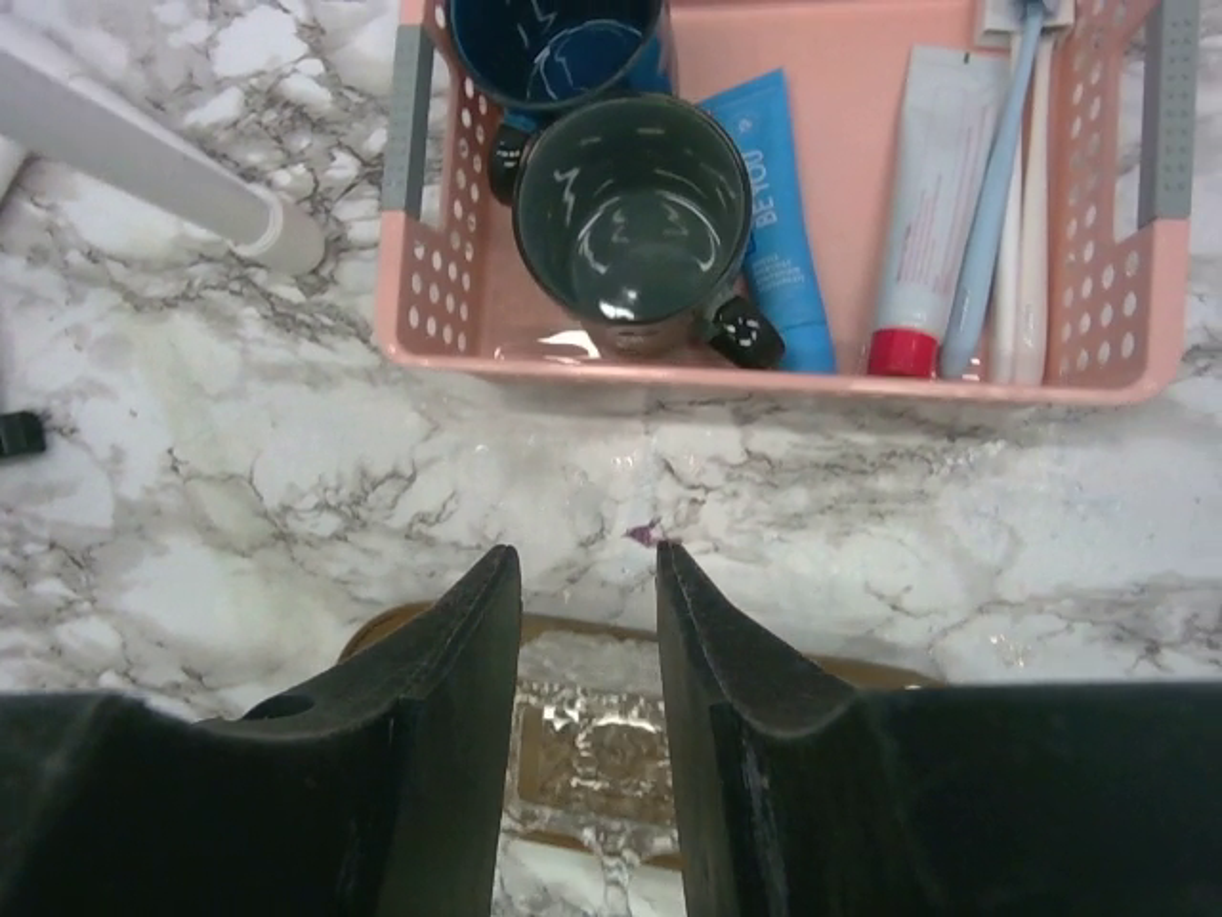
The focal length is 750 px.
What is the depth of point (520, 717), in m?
0.26
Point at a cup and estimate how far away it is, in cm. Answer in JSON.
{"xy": [634, 186], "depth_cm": 32.6}
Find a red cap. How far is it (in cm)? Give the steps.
Pixel: (902, 352)
Edges: (872, 351), (937, 354)
Span in pixels = √((937 − 872)² + (354 − 351)²) = 65 px
Actual span ≈ 2.6 cm
Depth = focal length × actual span / span in pixels = 750 × 2.6 / 65 = 30.0 cm
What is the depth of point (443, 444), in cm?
38.5
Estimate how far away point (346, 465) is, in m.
0.39
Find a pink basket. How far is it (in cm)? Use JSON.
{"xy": [461, 304], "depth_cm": 35.8}
